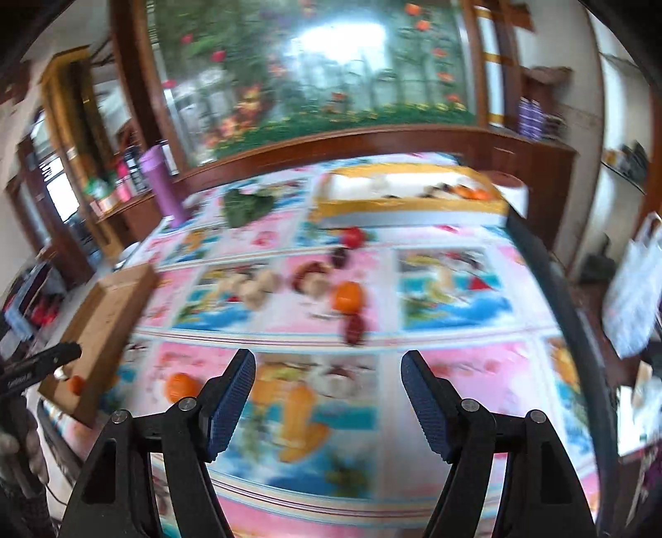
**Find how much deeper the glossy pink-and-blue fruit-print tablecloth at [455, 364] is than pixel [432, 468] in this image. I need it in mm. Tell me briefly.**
Just about 59 mm.

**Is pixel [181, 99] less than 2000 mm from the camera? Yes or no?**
yes

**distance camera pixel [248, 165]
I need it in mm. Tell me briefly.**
About 1287 mm.

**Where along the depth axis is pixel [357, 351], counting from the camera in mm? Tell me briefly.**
Close to 227 mm.

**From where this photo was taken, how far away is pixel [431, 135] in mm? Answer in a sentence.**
That's 1058 mm.

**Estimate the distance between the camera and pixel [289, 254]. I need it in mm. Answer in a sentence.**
It's roughly 361 mm from the lens.

